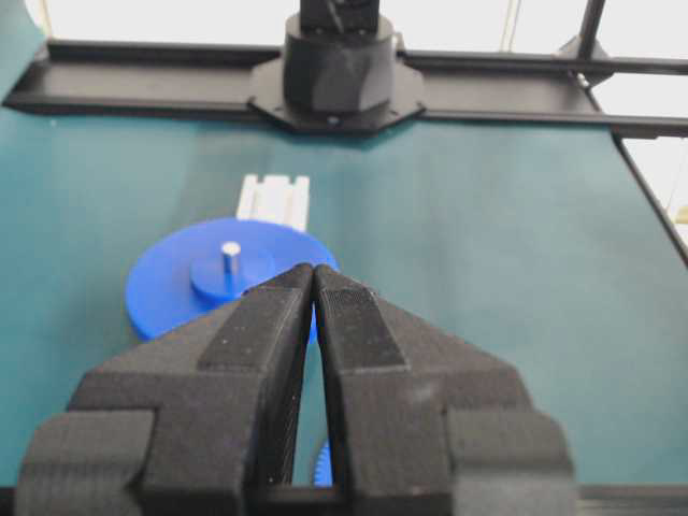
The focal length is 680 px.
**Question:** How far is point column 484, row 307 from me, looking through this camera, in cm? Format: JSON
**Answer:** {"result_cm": 52.7}

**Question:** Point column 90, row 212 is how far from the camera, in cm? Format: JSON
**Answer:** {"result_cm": 64.1}

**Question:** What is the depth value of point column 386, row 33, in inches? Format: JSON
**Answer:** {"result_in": 31.7}

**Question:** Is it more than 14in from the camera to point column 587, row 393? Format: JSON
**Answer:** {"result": true}

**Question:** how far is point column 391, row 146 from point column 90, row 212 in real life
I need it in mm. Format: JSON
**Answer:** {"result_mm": 338}

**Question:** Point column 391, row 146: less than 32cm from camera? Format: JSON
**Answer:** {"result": false}

